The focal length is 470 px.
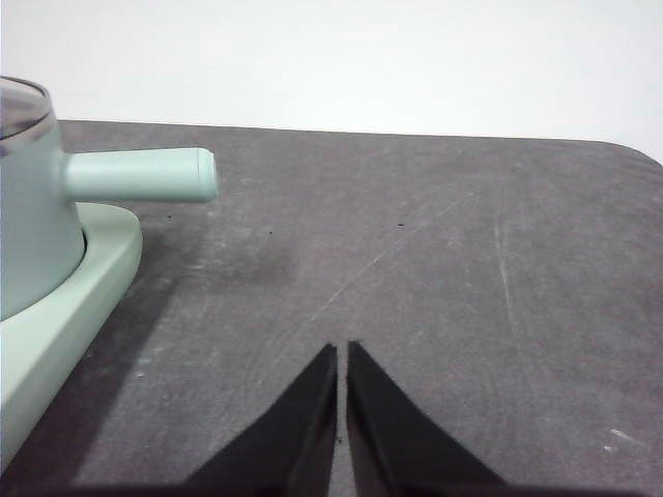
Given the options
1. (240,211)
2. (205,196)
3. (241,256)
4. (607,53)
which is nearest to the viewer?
(205,196)

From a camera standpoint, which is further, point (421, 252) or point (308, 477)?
point (421, 252)

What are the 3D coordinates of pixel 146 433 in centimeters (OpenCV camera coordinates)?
(-10.2, 9.9, 24.9)

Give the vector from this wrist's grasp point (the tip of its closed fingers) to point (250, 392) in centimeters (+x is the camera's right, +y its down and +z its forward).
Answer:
(-5.4, 5.6, 15.2)

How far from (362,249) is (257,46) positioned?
388 millimetres

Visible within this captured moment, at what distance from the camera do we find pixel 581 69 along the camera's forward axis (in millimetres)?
653

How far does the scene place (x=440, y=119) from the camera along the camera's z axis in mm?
696

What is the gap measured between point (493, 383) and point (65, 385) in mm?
255

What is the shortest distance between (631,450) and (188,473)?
0.763 ft

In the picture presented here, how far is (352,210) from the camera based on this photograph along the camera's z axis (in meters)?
0.48

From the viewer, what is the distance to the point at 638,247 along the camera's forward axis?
440 millimetres

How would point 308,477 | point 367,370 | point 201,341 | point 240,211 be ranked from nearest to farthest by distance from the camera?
point 308,477, point 367,370, point 201,341, point 240,211

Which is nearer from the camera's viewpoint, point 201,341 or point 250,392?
point 250,392

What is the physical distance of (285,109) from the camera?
0.69 m

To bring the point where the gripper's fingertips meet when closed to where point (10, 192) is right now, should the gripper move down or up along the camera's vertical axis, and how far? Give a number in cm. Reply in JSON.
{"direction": "up", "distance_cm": 5.6}

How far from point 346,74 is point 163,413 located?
540mm

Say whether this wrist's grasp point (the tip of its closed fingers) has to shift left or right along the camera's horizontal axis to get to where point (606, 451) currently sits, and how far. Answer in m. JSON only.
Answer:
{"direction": "right", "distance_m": 0.142}

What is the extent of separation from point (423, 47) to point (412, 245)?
1.165 feet

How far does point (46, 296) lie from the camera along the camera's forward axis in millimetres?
255

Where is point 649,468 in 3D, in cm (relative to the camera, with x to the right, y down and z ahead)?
(16.1, 11.6, 24.3)

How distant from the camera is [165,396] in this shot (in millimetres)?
270

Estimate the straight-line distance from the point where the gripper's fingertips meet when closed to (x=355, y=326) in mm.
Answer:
208

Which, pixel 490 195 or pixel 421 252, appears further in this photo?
pixel 490 195

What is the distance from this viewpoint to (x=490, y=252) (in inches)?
16.64

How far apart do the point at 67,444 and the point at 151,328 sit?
0.09m

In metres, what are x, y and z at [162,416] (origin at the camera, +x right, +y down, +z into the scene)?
(-0.098, 0.093, 0.258)

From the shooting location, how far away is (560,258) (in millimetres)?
418
